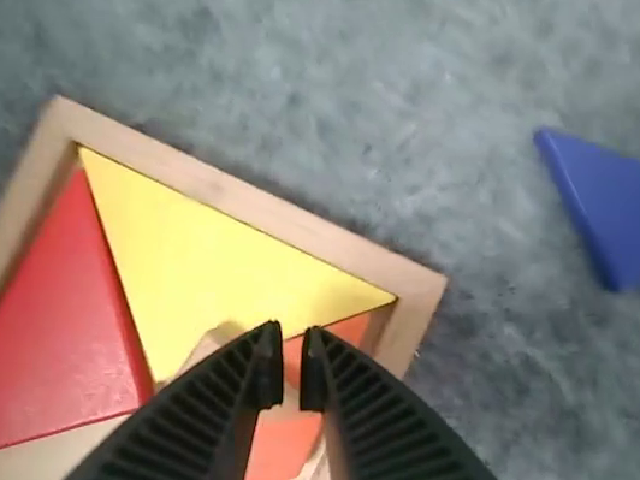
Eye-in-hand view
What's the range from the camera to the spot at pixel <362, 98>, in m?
0.161 m.
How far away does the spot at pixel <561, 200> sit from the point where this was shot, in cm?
15.6 cm.
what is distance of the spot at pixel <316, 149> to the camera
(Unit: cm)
16.0 cm.
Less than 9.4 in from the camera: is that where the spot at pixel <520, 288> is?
Yes.
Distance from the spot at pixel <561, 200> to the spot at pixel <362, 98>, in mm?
64 mm.
